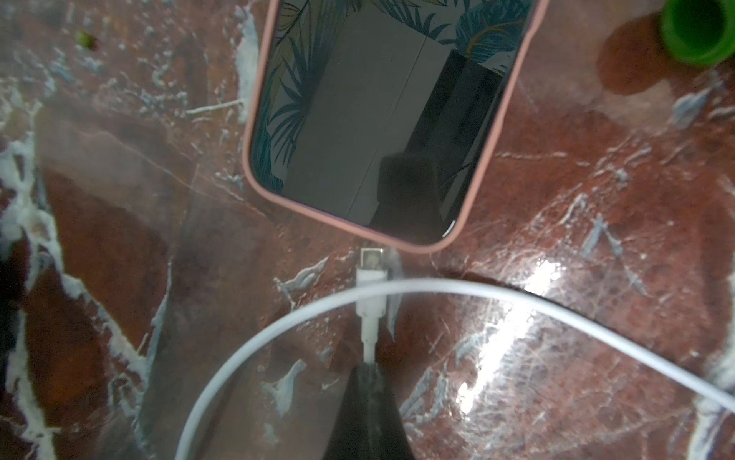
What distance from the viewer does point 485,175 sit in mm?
84

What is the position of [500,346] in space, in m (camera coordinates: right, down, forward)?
(0.047, 0.038, 0.091)

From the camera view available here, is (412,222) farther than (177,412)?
No

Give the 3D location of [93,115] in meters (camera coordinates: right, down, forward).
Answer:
(-0.108, -0.042, 0.101)

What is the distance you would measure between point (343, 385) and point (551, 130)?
0.111 m

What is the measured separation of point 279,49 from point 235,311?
9.1cm

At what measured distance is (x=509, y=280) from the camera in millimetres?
87

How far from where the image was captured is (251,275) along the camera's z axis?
101 millimetres

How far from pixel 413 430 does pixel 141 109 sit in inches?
6.11

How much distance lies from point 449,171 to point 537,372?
7.3 cm

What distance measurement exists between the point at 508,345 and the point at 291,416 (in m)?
0.089

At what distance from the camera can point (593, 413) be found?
90mm

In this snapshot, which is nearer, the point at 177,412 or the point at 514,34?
the point at 514,34

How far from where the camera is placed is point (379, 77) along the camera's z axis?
3.01 inches

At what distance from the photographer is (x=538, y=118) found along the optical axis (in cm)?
8.0

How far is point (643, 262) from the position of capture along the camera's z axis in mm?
81

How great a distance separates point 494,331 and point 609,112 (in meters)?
0.073

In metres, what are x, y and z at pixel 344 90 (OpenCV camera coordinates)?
(-0.007, -0.040, 0.078)

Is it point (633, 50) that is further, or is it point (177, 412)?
point (177, 412)

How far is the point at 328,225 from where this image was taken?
94mm

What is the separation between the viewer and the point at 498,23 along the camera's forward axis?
0.070 m
